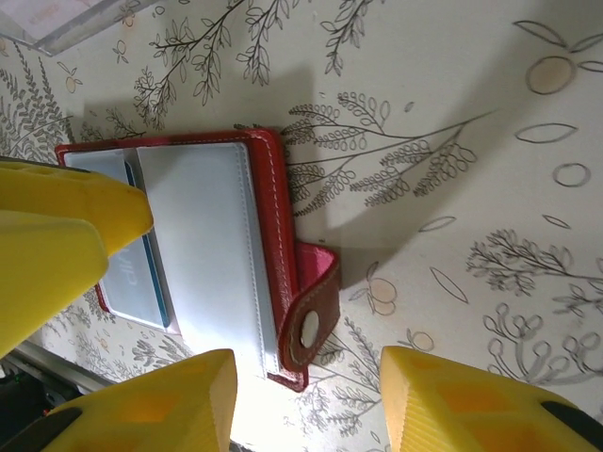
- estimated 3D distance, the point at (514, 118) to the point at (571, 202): 2.4 centimeters
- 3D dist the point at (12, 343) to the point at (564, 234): 12.9 centimeters
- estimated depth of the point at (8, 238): 7.7 centimeters
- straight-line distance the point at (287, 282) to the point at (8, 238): 8.2 centimeters
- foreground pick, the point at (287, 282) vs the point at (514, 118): The point at (514, 118)
